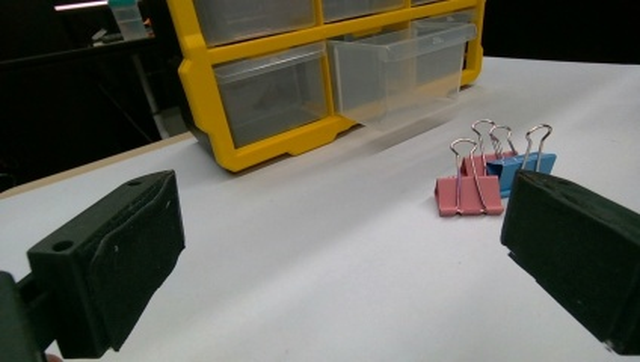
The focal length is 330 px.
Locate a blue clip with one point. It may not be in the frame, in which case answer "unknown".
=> (530, 160)
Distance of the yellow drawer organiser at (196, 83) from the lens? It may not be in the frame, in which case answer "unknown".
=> about 27 centimetres
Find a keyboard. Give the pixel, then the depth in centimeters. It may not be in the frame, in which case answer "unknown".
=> unknown
